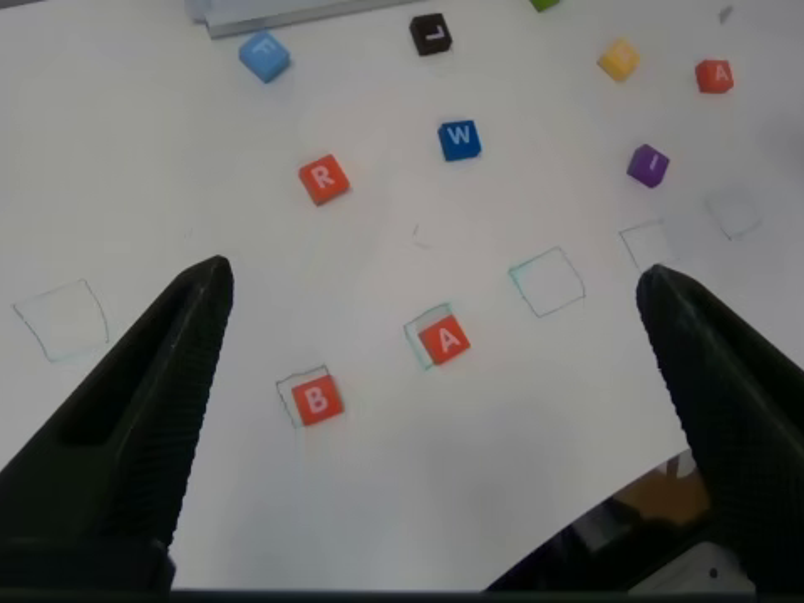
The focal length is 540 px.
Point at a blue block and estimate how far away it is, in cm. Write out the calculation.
Pixel: (262, 52)
Endpoints: (249, 40), (280, 71)
Apparent size = sqrt((280 - 249)^2 + (71 - 40)^2) = 44 px
Real size ≈ 3.4 cm
Distance from the camera = focal length * real size / apparent size = 540 * 3.4 / 44 = 41.7 cm
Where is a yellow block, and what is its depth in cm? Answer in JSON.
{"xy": [620, 59], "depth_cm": 52.6}
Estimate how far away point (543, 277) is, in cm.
47.6
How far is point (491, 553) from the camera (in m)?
0.415
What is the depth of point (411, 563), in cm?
40.0
